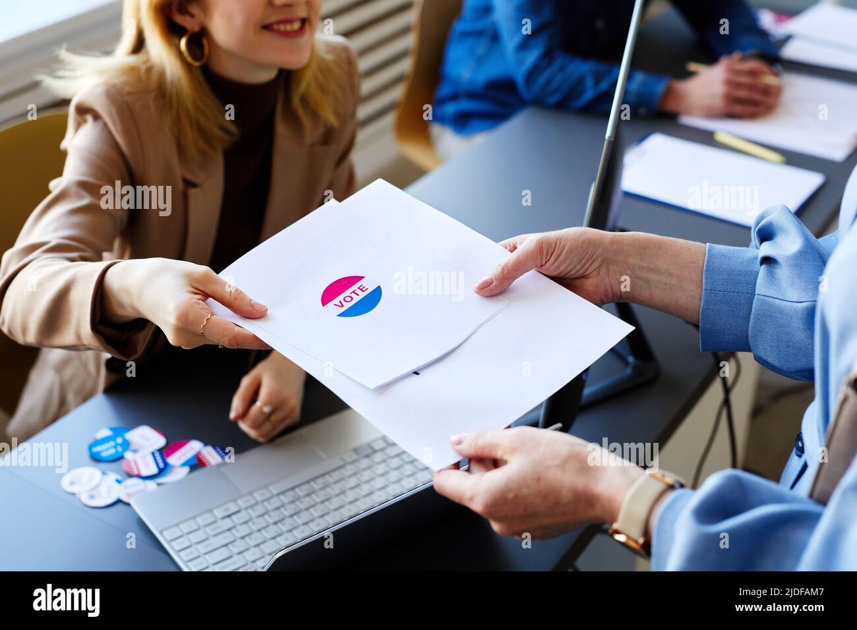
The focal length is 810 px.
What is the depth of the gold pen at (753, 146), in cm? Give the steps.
Opposite edges: (713, 135), (785, 160)
True span across the line of sight ≈ 15.7 cm
Apparent span = √((785 - 713)² + (160 - 135)²) = 76 px
Distance from the camera = focal length × true span / apparent span = 810 × 15.7 / 76 = 167.3 cm
